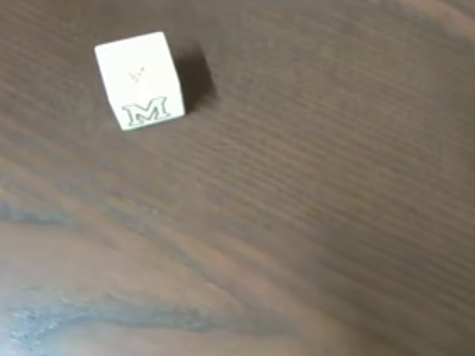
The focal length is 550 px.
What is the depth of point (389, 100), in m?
0.285
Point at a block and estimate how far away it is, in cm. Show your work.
Position in the image: (136, 61)
Endpoints: (130, 39), (151, 123)
Span in pixels = √((151 - 130)² + (123 - 39)²) = 87 px
Actual span ≈ 3.8 cm
Depth = focal length · actual span / span in pixels = 550 · 3.8 / 87 = 24.0 cm
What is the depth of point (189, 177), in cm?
25.7
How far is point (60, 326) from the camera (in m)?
0.231
